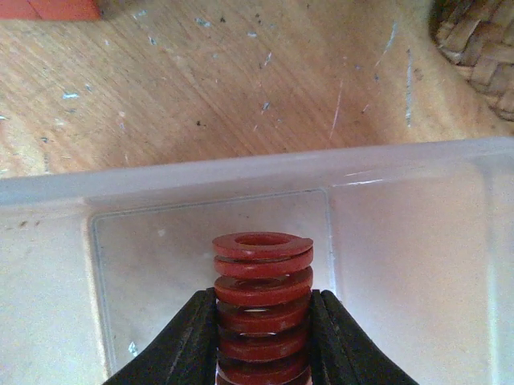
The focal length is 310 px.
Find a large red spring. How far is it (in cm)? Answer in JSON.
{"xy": [262, 300], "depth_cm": 8.2}
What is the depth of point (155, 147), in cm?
10.9
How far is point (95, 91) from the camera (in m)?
0.103
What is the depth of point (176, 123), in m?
0.111
